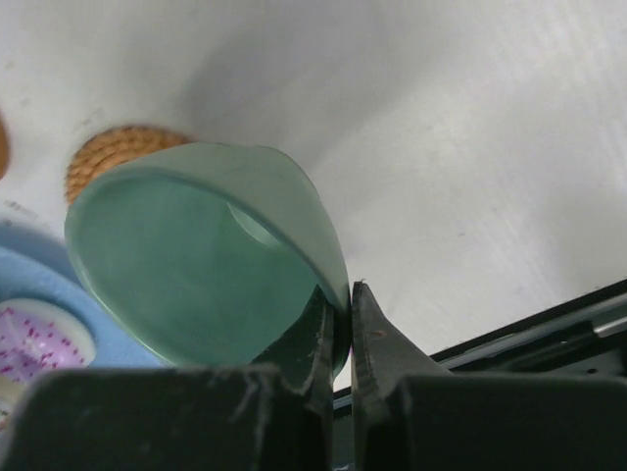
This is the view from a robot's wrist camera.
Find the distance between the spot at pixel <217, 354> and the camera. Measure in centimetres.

about 16.5 centimetres

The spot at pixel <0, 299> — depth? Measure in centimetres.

about 29.9 centimetres

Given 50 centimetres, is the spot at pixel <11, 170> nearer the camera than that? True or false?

true

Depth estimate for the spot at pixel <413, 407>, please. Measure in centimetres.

about 3.2 centimetres

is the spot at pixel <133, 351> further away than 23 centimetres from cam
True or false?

true

